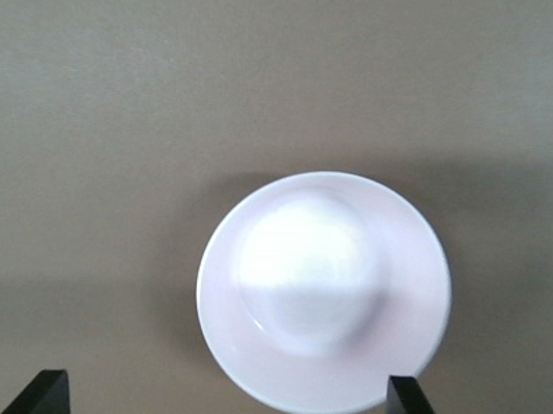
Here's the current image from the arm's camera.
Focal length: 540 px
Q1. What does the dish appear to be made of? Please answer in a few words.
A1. Possibly plastic or ceramic.

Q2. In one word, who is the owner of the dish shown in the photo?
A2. Unknown

Q3. What's the distance from my viewpoint to the pink bowl seen at 324,293? Reply in plain English.
A3. 30cm from the camera.

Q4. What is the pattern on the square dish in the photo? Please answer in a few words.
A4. The dish is round, not square.

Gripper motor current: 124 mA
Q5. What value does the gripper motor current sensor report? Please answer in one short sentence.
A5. The gripper motor current sensor reports 124 mA.

